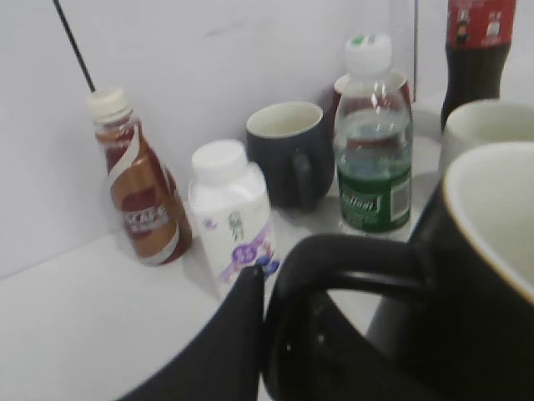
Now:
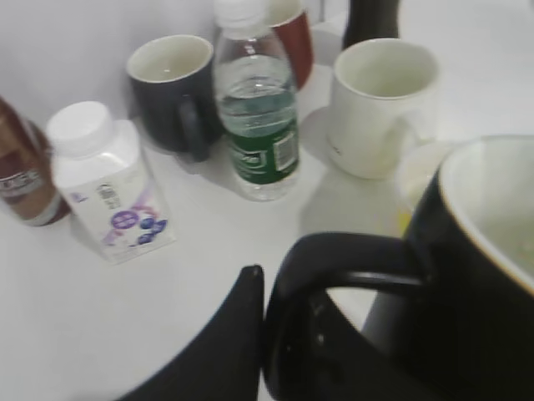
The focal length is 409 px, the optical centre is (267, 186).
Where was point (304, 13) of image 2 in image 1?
[406, 84]
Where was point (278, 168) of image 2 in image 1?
[391, 216]
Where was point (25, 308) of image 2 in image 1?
[139, 337]
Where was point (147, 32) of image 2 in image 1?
[261, 102]
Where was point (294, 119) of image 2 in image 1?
[410, 168]
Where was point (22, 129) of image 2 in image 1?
[160, 168]
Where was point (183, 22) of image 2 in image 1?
[292, 96]
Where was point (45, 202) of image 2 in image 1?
[165, 241]
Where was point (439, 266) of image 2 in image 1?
on the gripper
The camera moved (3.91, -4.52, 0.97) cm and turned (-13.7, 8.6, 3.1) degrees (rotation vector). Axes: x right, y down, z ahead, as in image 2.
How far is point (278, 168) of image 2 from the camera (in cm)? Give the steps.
Match in image 1: (391, 216)
Lens distortion: small
With the camera's turn undone = (391, 216) rotated by (13.7, -8.6, -3.1) degrees = (326, 113)
Disparity in y = 113 - 168 = -55 px
Pixels from centre = 113 - 186 = -73 px
Depth = (focal length * move down - pixels from centre * move ahead) / disparity = (409 * (-4.52) - (-73) * 0.97) / (-55) = (-1848.68 - (-70.81)) / (-55) = -1777.87 / (-55) = 32.3 cm
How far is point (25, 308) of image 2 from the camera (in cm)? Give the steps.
Match in image 1: (139, 337)
Lens distortion: small
With the camera's turn undone = (139, 337) rotated by (13.7, -8.6, -3.1) degrees = (84, 247)
Disparity in y = 247 - 308 = -61 px
Pixels from centre = 247 - 186 = 61 px
Depth = (focal length * move down - pixels from centre * move ahead) / disparity = (409 * (-4.52) - 61 * 0.97) / (-61) = (-1848.68 - 59.17) / (-61) = -1907.85 / (-61) = 31.3 cm
